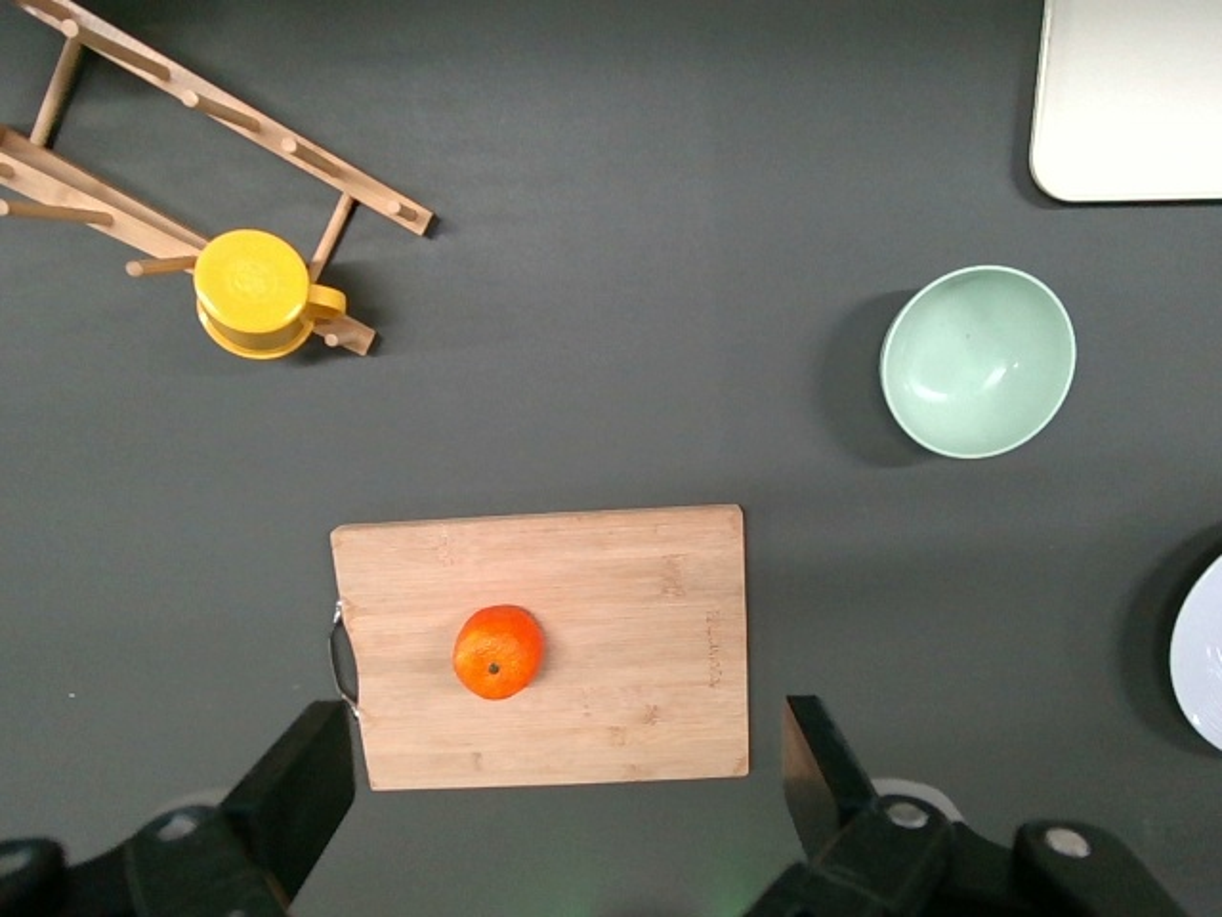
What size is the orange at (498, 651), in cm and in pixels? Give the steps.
True size ≈ 7.0 cm
Endpoints: (498, 606), (498, 698)
Apparent size = 698 − 606 = 92 px
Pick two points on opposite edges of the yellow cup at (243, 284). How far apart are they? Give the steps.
True size ≈ 8.5 cm
Endpoints: (204, 250), (304, 339)
Apparent size = √((304 − 204)² + (339 − 250)²) = 134 px
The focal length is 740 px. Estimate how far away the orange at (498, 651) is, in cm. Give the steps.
Distance = focal length × true size / apparent size = 740 × 7.0 / 92 = 56.3 cm
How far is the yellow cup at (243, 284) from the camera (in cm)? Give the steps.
Distance = focal length × true size / apparent size = 740 × 8.5 / 134 = 46.9 cm
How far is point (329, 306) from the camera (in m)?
0.501
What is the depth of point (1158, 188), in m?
0.537
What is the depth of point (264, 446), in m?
0.595
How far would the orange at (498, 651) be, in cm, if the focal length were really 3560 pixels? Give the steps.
Distance = focal length × true size / apparent size = 3560 × 7.0 / 92 = 270.9 cm
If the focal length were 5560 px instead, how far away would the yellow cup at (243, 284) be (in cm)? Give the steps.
Distance = focal length × true size / apparent size = 5560 × 8.5 / 134 = 352.7 cm
